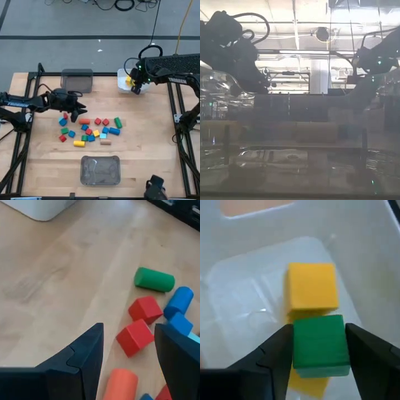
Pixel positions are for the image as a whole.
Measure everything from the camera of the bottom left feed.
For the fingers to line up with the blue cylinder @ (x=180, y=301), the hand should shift 0.09m to the right.
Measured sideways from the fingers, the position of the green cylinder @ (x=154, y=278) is 0.05m to the right.
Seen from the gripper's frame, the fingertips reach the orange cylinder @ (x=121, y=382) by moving 0.00m to the left, 0.08m down and 0.04m forward.
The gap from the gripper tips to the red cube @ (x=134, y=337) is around 0.10m.
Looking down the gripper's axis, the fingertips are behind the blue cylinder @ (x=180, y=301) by 0.16m.
